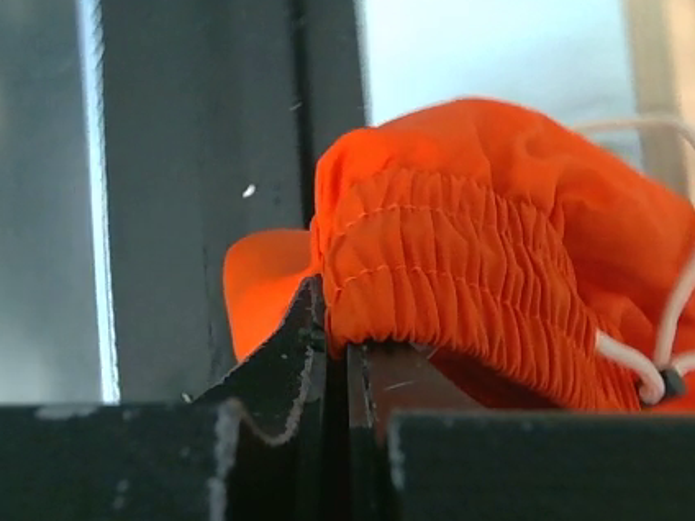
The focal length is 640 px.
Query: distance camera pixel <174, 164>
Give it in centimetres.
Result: Depth: 37.5 cm.
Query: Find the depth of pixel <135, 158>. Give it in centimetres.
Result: Around 37.6 cm.
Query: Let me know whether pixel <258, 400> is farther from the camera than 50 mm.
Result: yes
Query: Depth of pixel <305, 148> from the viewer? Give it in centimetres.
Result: I'd say 37.0 cm.
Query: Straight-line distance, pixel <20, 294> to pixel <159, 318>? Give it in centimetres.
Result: roughly 8.8 cm
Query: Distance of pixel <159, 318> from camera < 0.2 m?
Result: no
